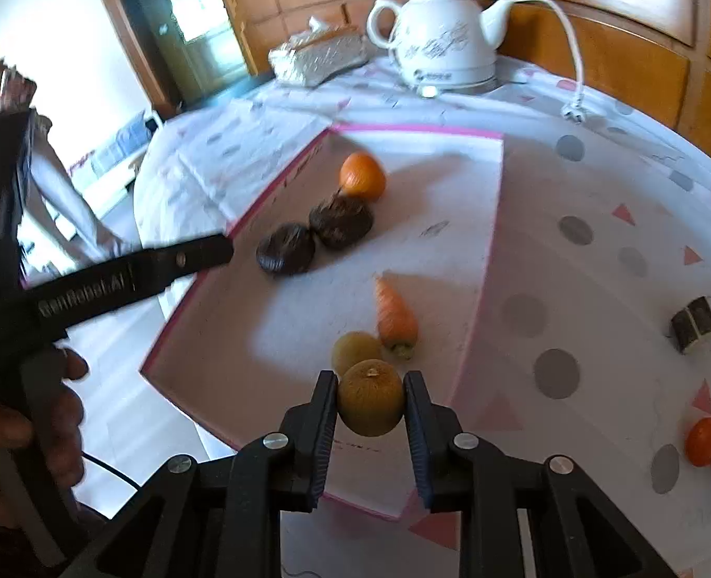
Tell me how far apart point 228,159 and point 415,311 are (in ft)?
1.192

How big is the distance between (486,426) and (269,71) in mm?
988

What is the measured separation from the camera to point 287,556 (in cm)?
12.5

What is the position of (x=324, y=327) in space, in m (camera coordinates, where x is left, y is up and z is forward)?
(0.020, -0.024, 0.200)

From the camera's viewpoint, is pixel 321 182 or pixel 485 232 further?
pixel 321 182

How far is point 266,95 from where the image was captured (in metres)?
0.574

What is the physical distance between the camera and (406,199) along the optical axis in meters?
0.256

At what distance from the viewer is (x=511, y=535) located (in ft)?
0.138

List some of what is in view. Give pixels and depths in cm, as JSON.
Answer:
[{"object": "held kiwi", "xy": [371, 397], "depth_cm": 10.3}]

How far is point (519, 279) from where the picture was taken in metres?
0.190

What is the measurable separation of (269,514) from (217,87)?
4.509 m

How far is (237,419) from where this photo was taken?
0.575 feet

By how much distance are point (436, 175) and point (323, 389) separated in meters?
0.228

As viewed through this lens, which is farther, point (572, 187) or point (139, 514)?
point (572, 187)

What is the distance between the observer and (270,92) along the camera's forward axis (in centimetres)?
58.7

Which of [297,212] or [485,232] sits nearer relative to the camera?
[485,232]

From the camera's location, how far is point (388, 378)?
0.108 metres

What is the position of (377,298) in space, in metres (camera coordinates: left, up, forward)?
(-0.013, -0.006, 0.193)
